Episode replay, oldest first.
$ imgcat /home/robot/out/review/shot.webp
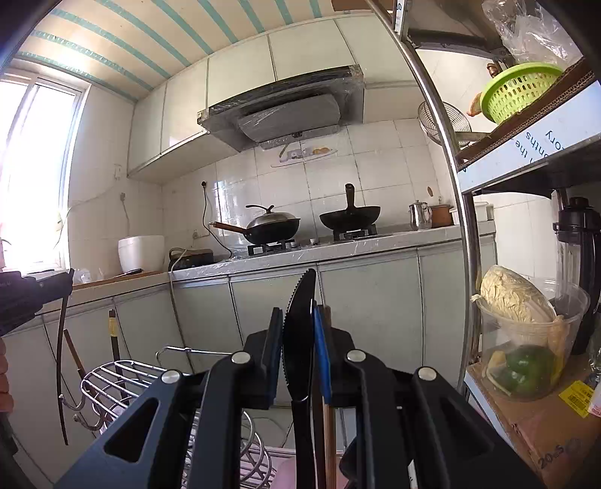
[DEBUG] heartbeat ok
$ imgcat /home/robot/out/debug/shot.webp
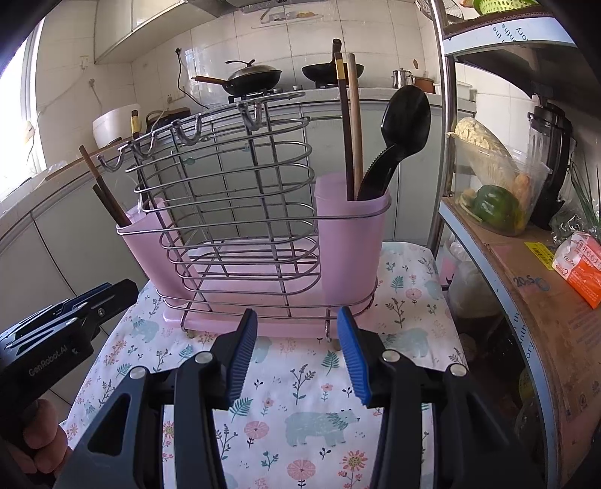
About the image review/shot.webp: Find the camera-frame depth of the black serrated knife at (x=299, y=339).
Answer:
0.4ft
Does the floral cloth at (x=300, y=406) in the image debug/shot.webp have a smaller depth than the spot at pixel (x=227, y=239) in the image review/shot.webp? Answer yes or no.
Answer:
Yes
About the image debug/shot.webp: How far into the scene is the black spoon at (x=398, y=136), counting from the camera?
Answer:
0.4ft
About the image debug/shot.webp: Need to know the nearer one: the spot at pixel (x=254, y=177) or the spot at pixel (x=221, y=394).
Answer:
The spot at pixel (x=221, y=394)
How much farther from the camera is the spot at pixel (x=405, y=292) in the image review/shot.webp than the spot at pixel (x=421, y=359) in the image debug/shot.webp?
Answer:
2.0ft
